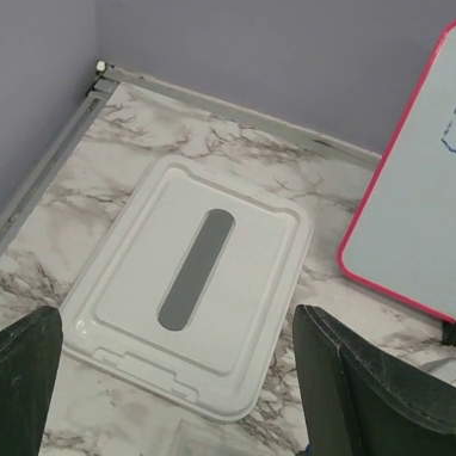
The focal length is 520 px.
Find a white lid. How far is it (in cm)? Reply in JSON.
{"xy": [173, 308], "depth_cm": 53.7}
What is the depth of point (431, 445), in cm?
6.4
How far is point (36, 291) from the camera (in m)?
0.539
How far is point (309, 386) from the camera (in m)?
0.129
